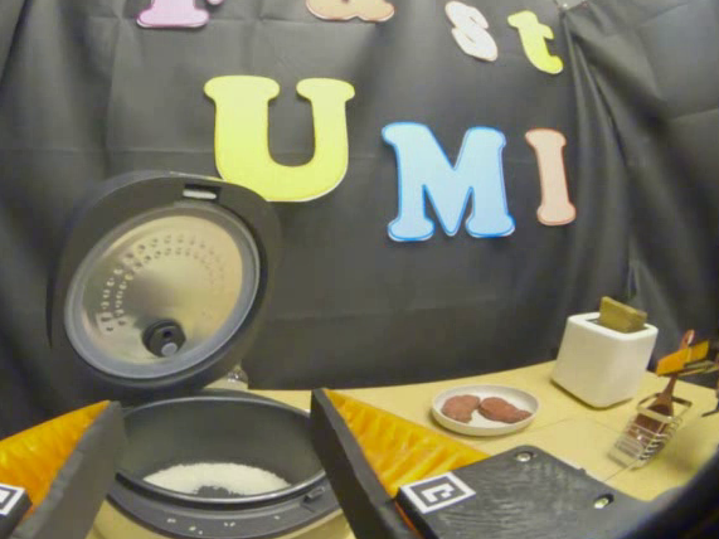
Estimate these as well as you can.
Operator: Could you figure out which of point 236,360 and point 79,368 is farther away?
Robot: point 236,360
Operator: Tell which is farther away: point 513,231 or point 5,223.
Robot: point 513,231
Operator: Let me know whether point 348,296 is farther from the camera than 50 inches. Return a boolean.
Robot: false
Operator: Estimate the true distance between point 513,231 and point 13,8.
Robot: 60.2 inches
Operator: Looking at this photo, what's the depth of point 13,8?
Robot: 20.0 inches
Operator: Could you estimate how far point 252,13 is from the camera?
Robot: 31.6 inches
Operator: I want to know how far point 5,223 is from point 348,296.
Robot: 31.1 inches
